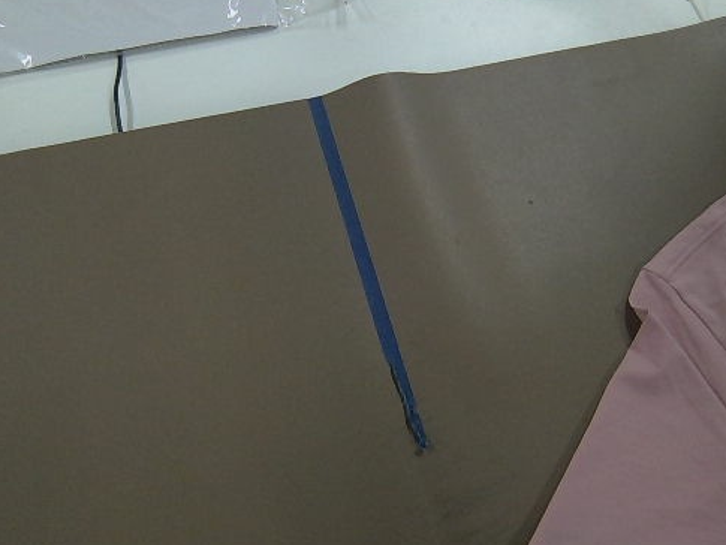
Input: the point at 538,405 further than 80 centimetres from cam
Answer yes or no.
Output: No
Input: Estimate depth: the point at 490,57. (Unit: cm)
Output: Roughly 64.9 centimetres
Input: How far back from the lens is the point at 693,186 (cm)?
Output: Roughly 48.0 centimetres
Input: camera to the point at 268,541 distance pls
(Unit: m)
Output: Roughly 0.373 metres
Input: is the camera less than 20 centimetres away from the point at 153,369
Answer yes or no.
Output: No
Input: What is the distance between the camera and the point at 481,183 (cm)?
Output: Roughly 47.2 centimetres
